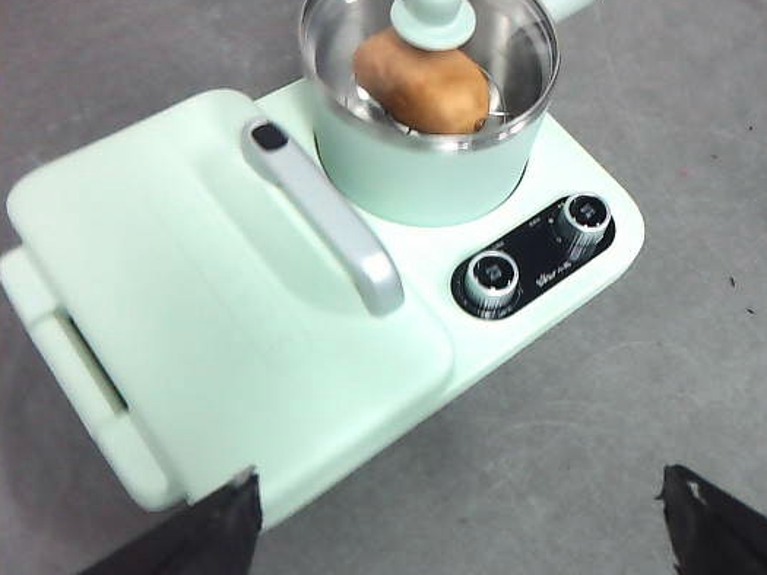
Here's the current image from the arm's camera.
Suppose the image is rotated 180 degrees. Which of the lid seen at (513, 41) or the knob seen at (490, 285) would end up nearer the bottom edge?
the lid
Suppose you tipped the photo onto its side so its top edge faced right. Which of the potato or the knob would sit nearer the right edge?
the potato
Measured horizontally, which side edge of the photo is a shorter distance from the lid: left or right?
right
